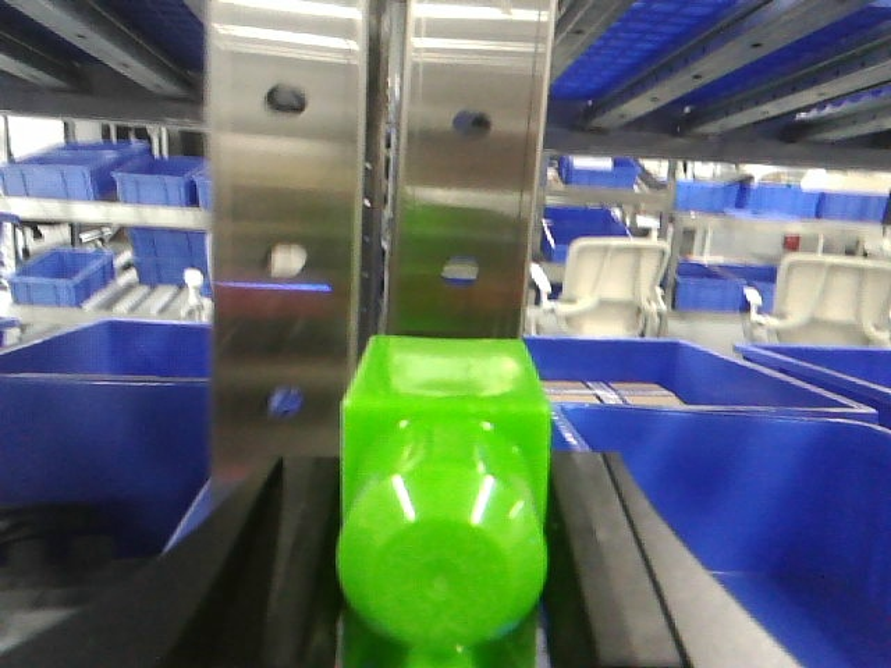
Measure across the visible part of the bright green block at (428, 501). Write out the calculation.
Real size ≈ 3.0 cm
Opposite edges: (342, 499), (546, 506)
Apparent size = sqrt((546 - 342)^2 + (506 - 499)^2) = 204 px
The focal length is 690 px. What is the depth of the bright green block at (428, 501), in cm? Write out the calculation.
Distance from the camera = focal length * real size / apparent size = 690 * 3.0 / 204 = 10.1 cm
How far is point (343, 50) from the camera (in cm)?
20.4
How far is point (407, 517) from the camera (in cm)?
9.3
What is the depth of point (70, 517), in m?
0.594
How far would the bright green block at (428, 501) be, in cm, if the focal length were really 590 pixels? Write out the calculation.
Distance from the camera = focal length * real size / apparent size = 590 * 3.0 / 204 = 8.7 cm
